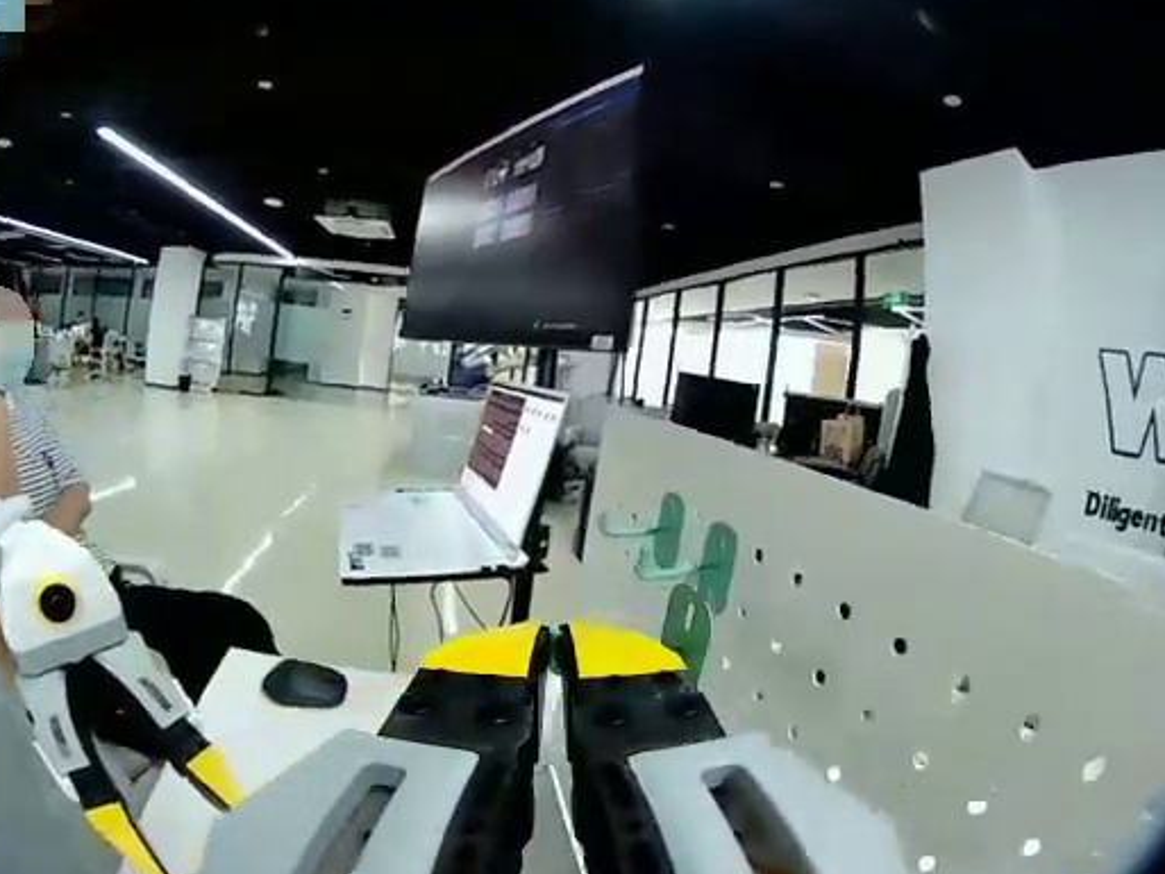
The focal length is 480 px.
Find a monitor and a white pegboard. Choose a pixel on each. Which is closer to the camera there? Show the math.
Monitor: pixel (518, 430), depth ≈ 76.5 cm
White pegboard: pixel (902, 695), depth ≈ 8.6 cm
Depths: 8.6 < 76.5
Answer: white pegboard
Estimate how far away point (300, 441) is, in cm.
444.4
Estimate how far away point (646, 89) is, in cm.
46.6
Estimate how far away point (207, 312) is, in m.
5.009
